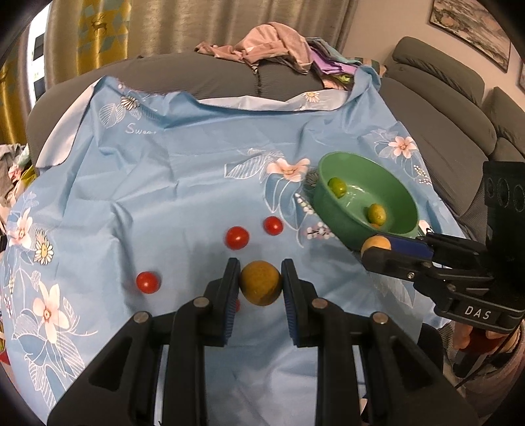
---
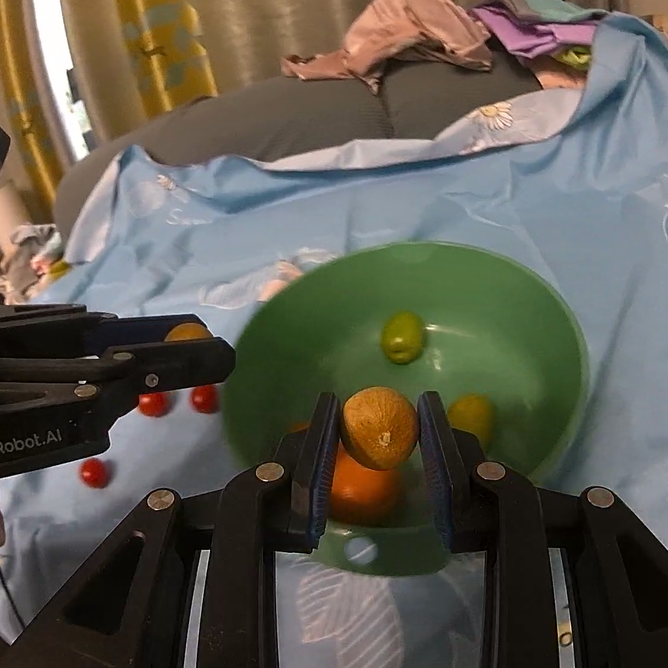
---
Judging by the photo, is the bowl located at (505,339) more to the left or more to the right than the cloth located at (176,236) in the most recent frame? right
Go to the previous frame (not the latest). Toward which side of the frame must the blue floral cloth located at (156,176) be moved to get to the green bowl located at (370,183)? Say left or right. right
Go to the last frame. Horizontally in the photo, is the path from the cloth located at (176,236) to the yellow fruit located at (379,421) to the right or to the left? right
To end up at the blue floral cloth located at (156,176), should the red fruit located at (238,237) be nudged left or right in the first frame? left
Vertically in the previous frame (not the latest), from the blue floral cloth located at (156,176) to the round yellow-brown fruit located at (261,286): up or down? down
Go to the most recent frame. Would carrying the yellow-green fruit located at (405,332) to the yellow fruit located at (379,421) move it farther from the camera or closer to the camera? closer
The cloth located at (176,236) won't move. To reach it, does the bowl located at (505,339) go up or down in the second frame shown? up
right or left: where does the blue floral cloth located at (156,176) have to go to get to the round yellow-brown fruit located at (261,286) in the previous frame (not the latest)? right
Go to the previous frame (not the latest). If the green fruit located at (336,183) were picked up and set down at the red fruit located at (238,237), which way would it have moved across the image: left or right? left
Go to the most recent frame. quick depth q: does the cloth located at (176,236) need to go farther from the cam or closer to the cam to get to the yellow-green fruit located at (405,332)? closer
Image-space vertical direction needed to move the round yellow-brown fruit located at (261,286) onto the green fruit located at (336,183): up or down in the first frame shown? up
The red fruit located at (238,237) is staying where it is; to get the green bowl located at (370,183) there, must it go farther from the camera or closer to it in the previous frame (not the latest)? closer
